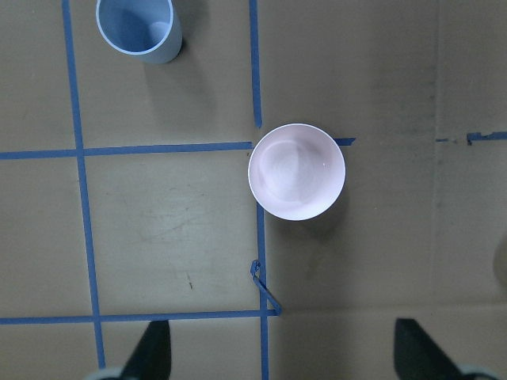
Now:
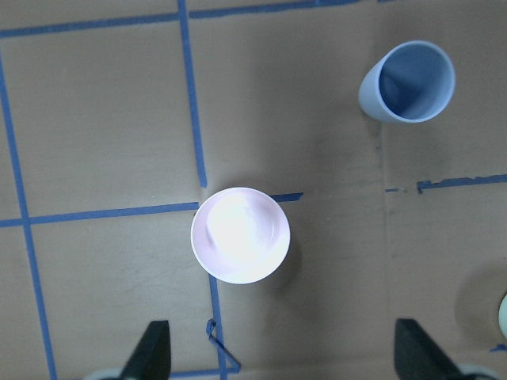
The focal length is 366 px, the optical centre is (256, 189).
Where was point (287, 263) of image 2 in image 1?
[337, 205]
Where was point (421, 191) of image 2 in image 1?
[470, 143]
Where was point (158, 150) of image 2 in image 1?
[215, 88]
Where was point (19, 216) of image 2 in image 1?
[74, 147]
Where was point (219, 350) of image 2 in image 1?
[262, 291]
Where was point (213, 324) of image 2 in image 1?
[257, 265]
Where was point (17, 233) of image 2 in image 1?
[71, 163]
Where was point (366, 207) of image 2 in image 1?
[416, 156]
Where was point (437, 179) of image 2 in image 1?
[487, 131]
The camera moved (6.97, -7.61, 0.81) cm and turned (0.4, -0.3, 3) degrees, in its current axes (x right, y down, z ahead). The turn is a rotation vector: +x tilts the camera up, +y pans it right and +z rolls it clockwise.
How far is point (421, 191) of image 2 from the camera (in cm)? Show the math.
Same point in image 1: (470, 143)
Lens distortion: small
With the camera's turn undone = (470, 143) rotated by (-0.4, 0.3, -3) degrees = (470, 134)
Shift in y = 134 - 191 = -57 px
Pixels from centre = 134 - 189 = -55 px
Depth = (focal length × move down - pixels from centre × move ahead) / shift = (366 × (-7.61) - (-55) × 0.81) / (-57) = (-2785.26 - (-44.55)) / (-57) = -2740.71 / (-57) = 48.1 cm
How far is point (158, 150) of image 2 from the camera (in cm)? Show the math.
Same point in image 1: (215, 88)
Lens distortion: small
With the camera's turn undone = (215, 88) rotated by (-0.4, 0.3, -3) degrees = (212, 93)
Shift in y = 93 - 150 = -57 px
Pixels from centre = 93 - 189 = -96 px
Depth = (focal length × move down - pixels from centre × move ahead) / shift = (366 × (-7.61) - (-96) × 0.81) / (-57) = (-2785.26 - (-77.76)) / (-57) = -2707.5 / (-57) = 47.5 cm
